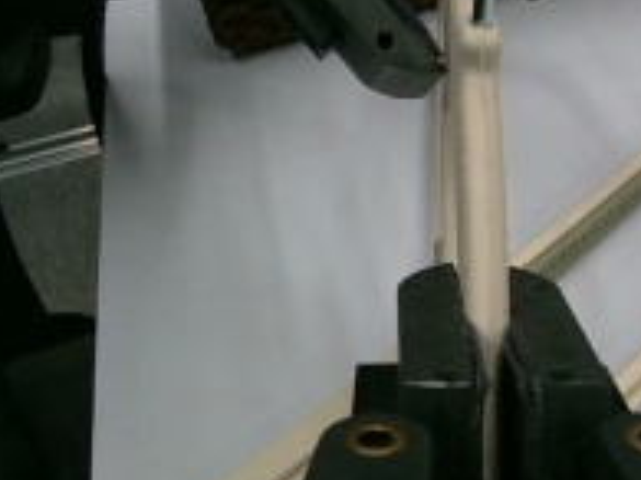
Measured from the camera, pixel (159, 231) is 30.2 cm away.
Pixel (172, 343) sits 26.3 cm from the camera.
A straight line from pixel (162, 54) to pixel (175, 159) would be 8.6 cm long.
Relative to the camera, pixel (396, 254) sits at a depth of 26.8 cm.
